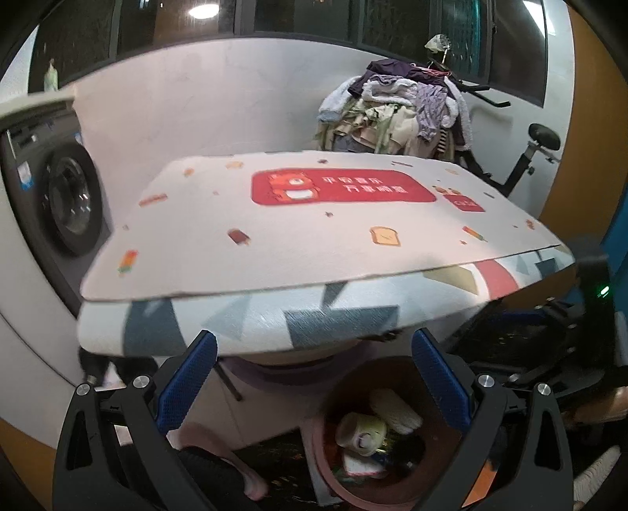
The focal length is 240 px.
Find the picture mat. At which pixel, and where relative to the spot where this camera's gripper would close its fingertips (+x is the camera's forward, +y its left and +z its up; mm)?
[314,220], offset (226, -4, 95)

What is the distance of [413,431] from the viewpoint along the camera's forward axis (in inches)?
14.32

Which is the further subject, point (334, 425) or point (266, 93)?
point (266, 93)

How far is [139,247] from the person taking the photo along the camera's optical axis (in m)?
0.29

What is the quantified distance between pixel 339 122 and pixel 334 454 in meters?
1.30

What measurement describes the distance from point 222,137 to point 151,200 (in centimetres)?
87.1

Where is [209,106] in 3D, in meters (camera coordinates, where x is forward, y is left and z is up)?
(0.940, 0.509, 0.765)

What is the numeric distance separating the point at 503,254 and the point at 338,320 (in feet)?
1.09

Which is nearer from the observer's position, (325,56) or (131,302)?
(131,302)

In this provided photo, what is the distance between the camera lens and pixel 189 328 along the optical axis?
0.692 feet

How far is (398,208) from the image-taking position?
0.41 m

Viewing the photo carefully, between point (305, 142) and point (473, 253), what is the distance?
122.3 centimetres

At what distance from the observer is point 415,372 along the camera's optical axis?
0.36 m

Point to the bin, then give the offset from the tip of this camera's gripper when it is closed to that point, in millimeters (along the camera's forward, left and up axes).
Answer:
(334, 464), offset (197, -41, -339)

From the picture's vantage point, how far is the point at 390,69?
949mm

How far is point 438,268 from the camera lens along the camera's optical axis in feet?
0.96

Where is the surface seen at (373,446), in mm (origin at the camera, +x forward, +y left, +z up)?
(319, -107, -321)

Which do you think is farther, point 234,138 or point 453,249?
point 234,138

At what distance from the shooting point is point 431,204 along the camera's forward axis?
43.6 centimetres
